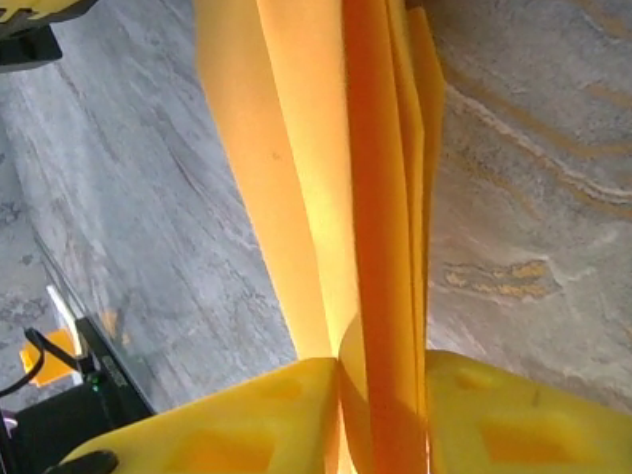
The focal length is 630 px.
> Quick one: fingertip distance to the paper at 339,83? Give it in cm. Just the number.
4.5
